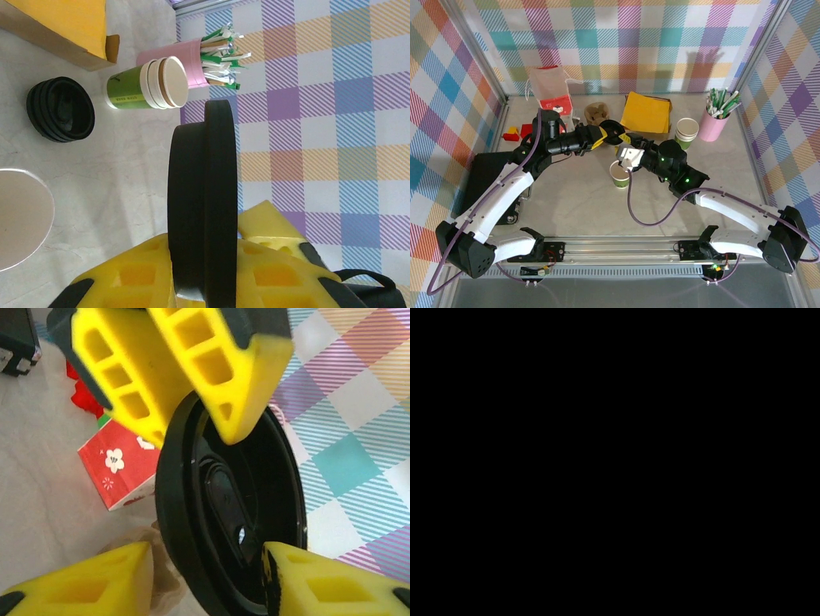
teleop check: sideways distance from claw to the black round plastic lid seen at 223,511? 6 millimetres to the right
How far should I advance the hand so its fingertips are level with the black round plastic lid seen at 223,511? 23 millimetres
